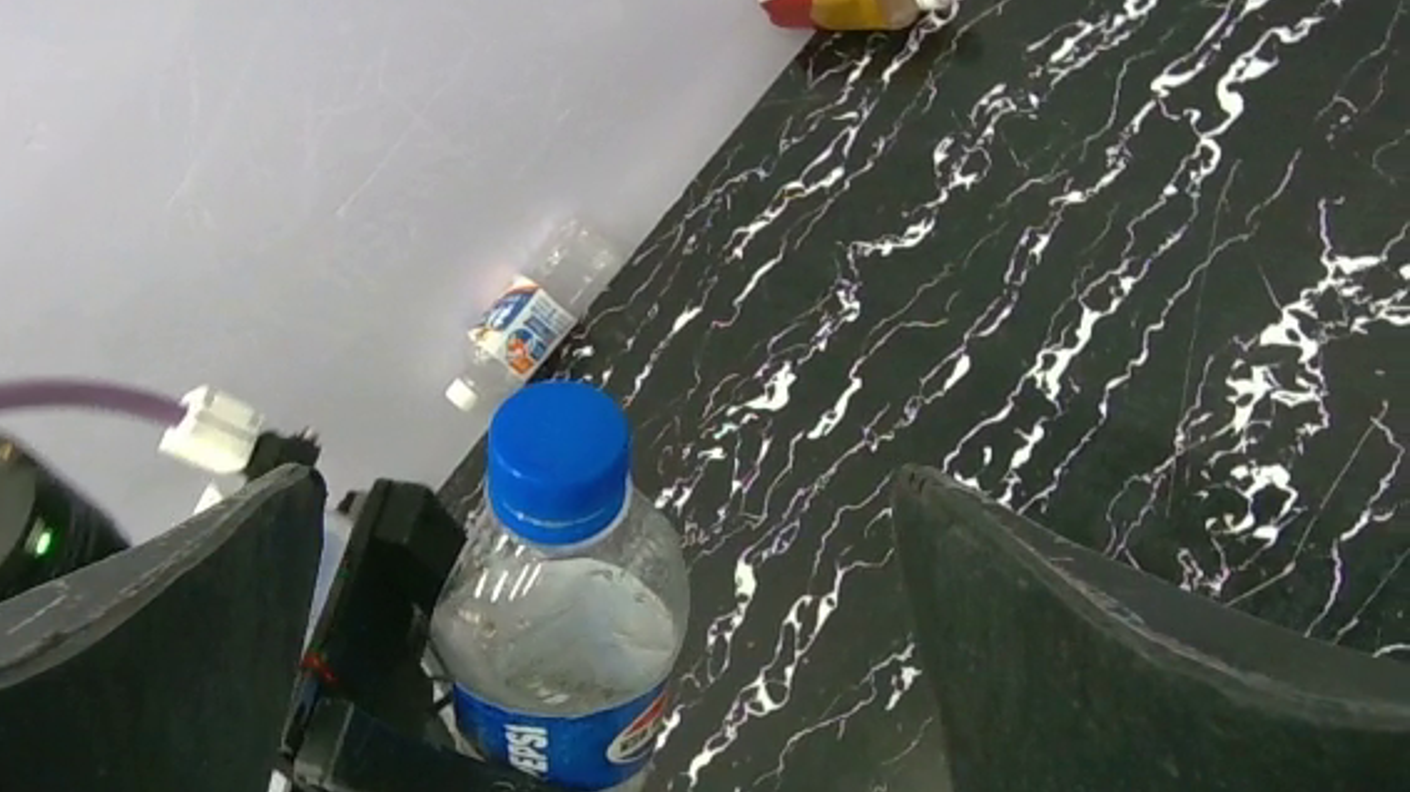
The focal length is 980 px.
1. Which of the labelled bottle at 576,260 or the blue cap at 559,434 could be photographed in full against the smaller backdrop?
The blue cap.
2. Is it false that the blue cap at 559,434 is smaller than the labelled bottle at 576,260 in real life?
No.
